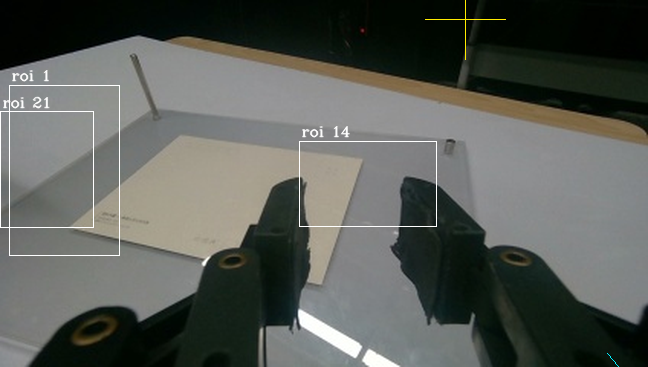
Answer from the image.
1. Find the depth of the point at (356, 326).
That's 174mm.
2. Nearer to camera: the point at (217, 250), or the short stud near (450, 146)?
The point at (217, 250) sits closer.
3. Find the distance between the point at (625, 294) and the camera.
184mm or so.
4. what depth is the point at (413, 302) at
About 184mm.
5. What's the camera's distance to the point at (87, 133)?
It's 339mm away.
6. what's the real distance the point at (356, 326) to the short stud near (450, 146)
About 199mm apart.
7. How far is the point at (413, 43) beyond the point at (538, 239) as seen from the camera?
My estimate is 1454mm.
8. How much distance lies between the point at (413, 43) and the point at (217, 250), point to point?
roughly 1719mm
